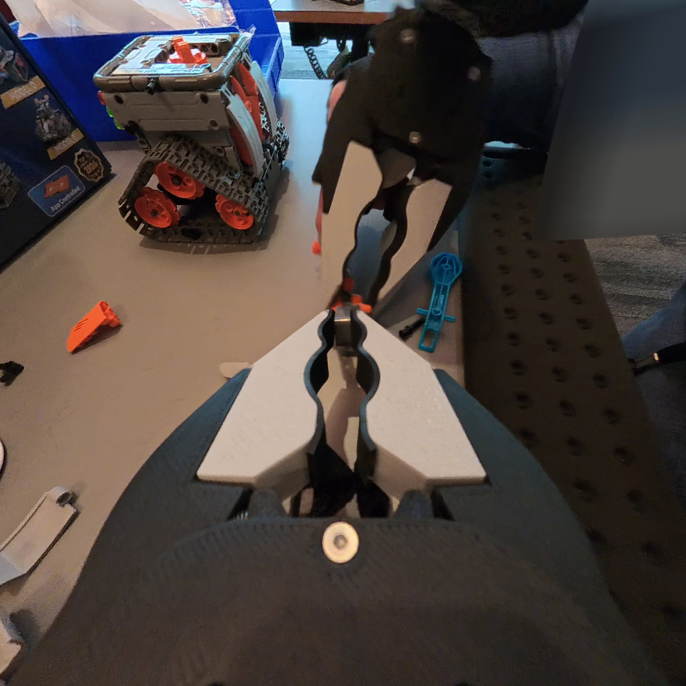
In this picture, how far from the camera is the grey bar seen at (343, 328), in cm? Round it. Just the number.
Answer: 14
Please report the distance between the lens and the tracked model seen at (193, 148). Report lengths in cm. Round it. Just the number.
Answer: 23
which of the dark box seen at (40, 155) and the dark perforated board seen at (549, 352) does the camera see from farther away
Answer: dark box
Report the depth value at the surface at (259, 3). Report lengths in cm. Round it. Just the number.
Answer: 42
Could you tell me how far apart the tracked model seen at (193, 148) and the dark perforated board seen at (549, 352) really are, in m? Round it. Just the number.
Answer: 0.31
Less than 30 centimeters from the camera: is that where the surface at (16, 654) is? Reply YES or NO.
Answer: YES
